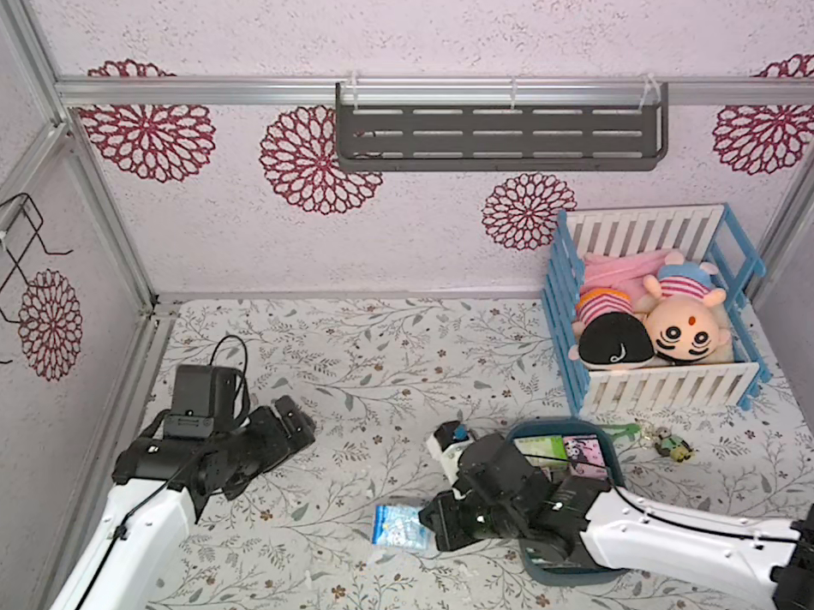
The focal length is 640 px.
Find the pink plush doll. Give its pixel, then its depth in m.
(610, 335), 1.030 m
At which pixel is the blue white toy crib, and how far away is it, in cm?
(581, 231), 109.8 cm
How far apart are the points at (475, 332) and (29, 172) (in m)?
0.75
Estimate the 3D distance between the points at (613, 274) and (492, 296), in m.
0.23
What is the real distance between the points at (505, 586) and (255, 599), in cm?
34.3
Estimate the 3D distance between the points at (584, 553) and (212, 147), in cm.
84.3
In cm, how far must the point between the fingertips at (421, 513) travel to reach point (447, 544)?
11.4
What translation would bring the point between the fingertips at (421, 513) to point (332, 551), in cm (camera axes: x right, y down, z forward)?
-12.7, 7.3, 7.4
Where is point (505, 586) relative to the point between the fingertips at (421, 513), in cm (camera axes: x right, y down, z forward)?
11.6, 11.0, 3.8
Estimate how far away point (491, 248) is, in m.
1.22
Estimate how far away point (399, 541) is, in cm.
83.9
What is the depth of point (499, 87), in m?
0.94
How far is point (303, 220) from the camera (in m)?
1.16
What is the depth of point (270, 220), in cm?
115.3
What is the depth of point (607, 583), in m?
0.88
